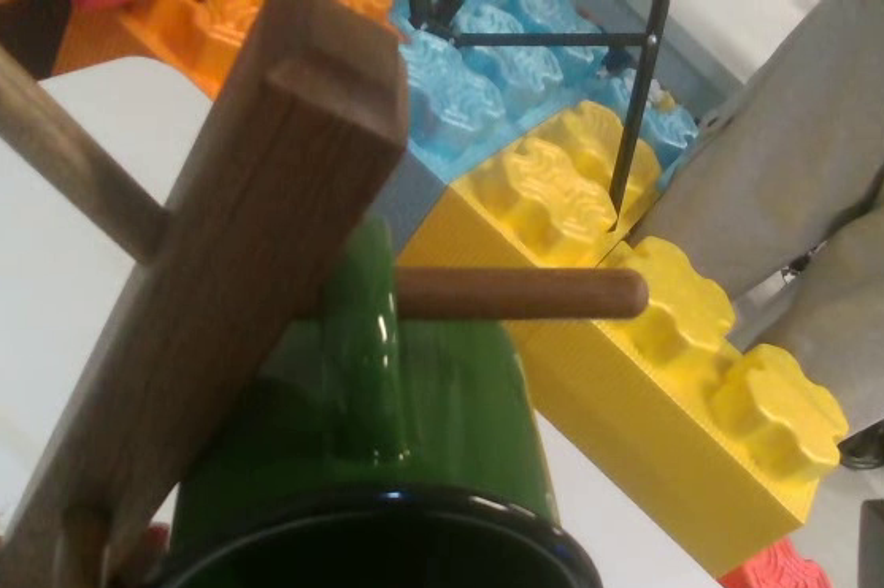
Determine the length of the wooden peg. 4.4 cm.
Judging from the image, how far is the wooden peg near (522, 292) from the green mug near (364, 474)? 4.2 cm.
